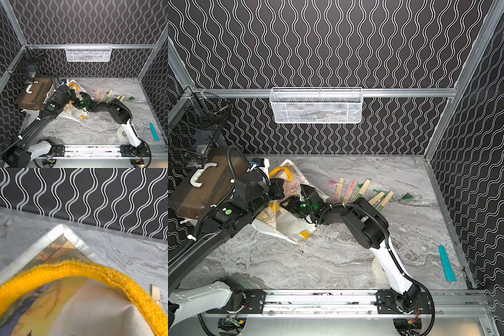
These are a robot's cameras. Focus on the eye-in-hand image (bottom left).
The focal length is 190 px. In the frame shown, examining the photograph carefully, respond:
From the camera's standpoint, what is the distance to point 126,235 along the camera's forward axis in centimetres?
58.3

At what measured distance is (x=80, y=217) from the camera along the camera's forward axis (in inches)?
22.37

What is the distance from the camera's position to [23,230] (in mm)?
494

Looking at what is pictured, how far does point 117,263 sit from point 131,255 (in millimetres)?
59

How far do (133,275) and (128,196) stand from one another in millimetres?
207

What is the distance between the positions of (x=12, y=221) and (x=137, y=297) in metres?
0.455

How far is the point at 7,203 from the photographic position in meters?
0.548

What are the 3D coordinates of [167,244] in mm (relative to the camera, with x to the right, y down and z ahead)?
(288, -27, 608)

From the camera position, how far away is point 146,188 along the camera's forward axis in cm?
50.2

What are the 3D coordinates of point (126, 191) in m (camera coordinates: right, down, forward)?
(0.117, -0.154, 0.509)

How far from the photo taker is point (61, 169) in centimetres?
48.1

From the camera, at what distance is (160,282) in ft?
1.586

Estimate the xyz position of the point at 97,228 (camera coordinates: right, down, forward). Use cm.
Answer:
(4.4, -6.7, 57.1)

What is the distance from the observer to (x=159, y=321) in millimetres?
89

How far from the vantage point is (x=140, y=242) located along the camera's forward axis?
0.565m
